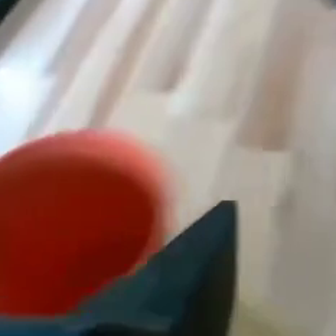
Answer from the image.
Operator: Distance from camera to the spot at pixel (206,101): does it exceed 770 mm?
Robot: No
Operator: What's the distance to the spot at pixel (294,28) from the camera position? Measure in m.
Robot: Approx. 0.386 m
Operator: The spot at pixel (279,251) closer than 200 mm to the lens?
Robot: No
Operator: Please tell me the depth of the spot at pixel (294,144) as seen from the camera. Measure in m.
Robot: Approx. 0.311 m
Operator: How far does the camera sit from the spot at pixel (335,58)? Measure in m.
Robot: Approx. 0.354 m
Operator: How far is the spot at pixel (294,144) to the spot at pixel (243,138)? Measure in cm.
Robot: Approx. 3.7 cm
